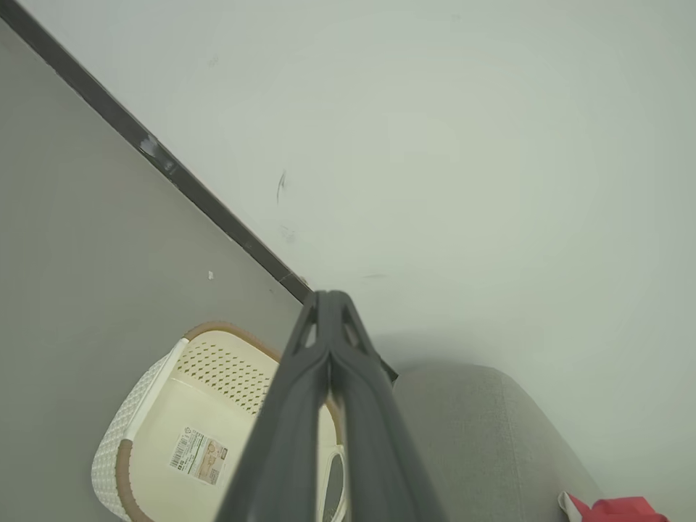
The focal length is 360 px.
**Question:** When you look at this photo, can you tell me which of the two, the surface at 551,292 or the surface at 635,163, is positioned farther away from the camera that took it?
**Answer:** surface at 551,292

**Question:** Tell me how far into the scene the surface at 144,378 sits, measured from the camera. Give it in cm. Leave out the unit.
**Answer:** 42.2

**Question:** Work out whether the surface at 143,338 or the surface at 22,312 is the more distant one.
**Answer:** surface at 143,338

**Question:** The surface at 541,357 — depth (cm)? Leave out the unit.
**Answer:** 76.5

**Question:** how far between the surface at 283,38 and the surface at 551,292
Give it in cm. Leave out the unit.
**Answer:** 61.1

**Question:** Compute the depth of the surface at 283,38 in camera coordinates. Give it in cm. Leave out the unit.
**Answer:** 46.1

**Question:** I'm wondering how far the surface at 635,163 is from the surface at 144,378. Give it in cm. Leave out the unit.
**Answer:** 70.4

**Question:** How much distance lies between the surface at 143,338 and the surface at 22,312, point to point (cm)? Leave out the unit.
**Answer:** 14.6

